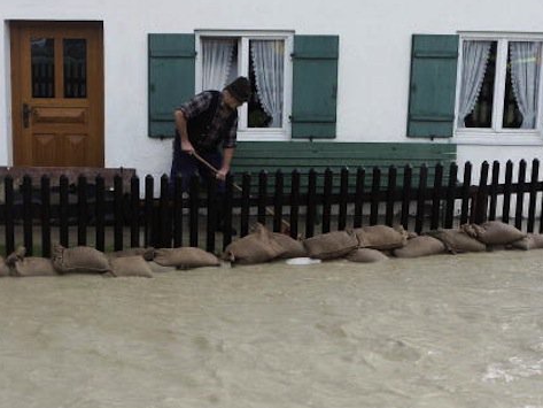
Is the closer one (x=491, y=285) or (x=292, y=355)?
(x=292, y=355)

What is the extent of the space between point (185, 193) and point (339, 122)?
7.21 ft

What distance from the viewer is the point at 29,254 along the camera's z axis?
7204 mm

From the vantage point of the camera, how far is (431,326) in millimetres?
5513

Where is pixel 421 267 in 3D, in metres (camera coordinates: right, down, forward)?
(1.36, 0.57, 7.37)

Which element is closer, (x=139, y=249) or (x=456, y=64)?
(x=139, y=249)

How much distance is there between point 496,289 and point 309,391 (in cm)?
280

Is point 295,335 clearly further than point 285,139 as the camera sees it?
No

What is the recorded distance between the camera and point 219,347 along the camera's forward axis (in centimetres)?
501

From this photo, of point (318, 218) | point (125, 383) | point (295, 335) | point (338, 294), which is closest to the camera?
point (125, 383)

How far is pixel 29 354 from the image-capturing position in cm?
481

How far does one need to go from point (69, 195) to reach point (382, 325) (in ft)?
11.7

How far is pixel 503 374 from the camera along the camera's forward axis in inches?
182

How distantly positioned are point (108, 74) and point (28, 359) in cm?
521

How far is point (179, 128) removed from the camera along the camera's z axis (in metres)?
8.29

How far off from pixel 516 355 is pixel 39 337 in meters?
2.96

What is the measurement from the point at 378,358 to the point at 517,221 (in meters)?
4.31

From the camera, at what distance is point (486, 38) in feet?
31.9

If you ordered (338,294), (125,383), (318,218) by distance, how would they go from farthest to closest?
(318,218), (338,294), (125,383)

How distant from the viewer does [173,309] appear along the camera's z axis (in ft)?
19.2

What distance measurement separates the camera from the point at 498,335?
17.5 feet

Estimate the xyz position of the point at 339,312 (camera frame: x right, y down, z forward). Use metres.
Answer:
(0.49, 0.78, 5.84)

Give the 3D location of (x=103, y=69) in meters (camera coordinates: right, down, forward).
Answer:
(-1.96, -1.57, 9.44)
